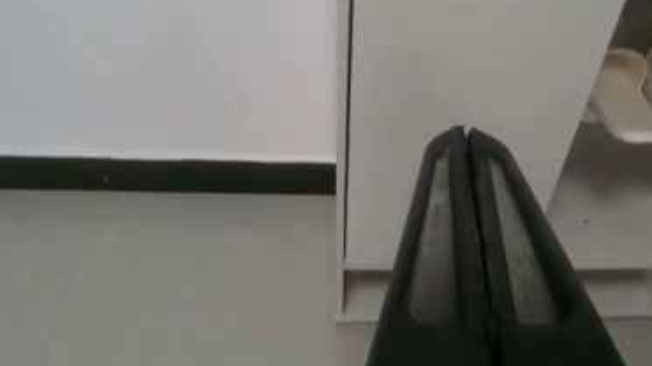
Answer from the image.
Give me the range from the camera to the floor @ (88, 324). Approximately 71.9cm.
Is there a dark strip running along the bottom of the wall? Yes, a dark strip runs along the bottom of the wall.
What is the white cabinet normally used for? storing things
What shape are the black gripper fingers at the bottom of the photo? They are long and taper towards their tips, like a narrow triangle.
